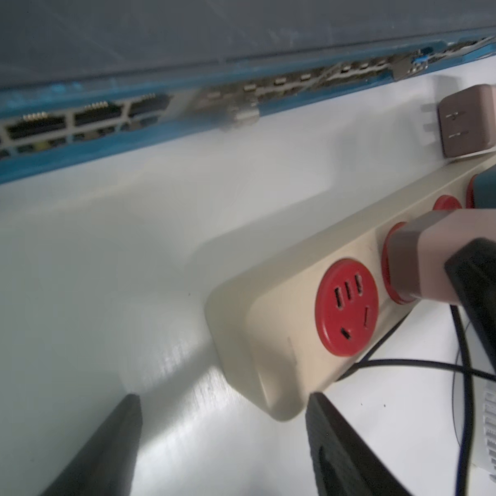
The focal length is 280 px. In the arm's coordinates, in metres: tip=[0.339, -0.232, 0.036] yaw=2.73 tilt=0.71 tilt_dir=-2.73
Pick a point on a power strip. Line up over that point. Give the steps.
Power strip: at (260, 327)
Going straight down, the gripper lands at: (198, 381)
Error right in the picture ~ 0.009 m
Error up in the picture ~ 0.026 m
Picture right, in the arm's axes = (cos(yaw), sin(yaw)) = (cos(2.73), sin(2.73)) = (-0.916, 0.400)
Picture up, in the arm's axes = (-sin(yaw), cos(yaw)) = (-0.400, -0.916)
Move = error right * picture right + error up * picture up = 0.009 * (-0.916, 0.400) + 0.026 * (-0.400, -0.916) = (-0.019, -0.020) m
Target = tip + move = (0.339, -0.232) + (-0.019, -0.020) = (0.320, -0.252) m
Distance to move = sqrt((-0.019)**2 + (-0.020)**2) = 0.028 m
Lined up to begin with (within 0.02 m)? 0.028 >= 0.02, so no
